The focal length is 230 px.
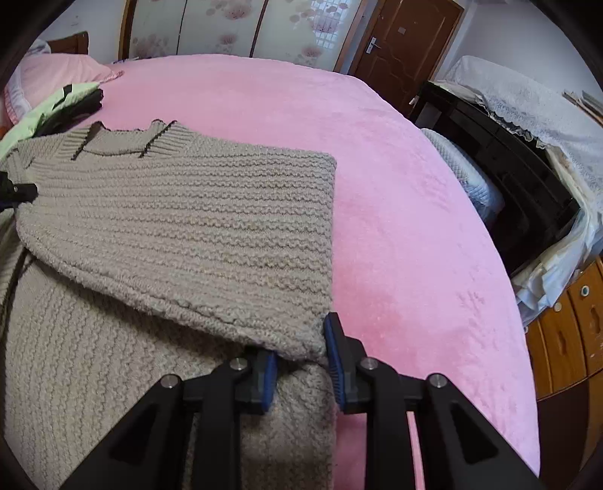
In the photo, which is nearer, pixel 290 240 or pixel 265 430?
pixel 265 430

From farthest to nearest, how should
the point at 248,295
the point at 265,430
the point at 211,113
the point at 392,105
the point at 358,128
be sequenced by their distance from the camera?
the point at 392,105
the point at 358,128
the point at 211,113
the point at 248,295
the point at 265,430

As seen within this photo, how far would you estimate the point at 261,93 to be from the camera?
14.98 inches

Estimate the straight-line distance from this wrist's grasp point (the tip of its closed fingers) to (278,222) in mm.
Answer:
67

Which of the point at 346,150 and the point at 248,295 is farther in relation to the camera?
the point at 346,150

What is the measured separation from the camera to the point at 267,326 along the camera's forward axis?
105mm

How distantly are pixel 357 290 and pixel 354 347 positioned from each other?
0.217 feet

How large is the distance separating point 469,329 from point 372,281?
10.6 centimetres

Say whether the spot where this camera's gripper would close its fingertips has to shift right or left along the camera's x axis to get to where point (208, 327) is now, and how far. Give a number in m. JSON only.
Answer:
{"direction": "left", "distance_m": 0.046}

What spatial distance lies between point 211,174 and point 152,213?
60 millimetres

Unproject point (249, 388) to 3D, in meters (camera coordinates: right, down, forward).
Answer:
(-0.019, 0.046, 0.072)

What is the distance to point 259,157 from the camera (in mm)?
189

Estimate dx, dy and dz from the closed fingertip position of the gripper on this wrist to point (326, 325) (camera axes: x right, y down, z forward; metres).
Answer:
(0.011, -0.004, -0.019)

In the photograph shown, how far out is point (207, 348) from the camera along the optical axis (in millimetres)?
106

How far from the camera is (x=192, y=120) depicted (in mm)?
250

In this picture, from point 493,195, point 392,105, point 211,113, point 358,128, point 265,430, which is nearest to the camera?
point 265,430

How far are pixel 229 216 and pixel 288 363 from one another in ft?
0.327

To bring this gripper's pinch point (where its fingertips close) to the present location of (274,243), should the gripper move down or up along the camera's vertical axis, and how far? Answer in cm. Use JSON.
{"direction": "up", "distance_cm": 4.7}

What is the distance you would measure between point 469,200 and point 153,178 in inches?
17.74

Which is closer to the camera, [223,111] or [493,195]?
[223,111]

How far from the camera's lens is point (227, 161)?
0.184 metres

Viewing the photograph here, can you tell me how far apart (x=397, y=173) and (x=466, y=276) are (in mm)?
162

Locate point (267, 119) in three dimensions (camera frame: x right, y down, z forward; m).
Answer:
(-0.050, -0.204, 0.289)

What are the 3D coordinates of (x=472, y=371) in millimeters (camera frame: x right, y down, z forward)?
(139, 91, 134)

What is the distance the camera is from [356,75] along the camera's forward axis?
183.1cm

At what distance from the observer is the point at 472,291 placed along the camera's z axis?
185 mm

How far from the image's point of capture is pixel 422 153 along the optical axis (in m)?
0.361
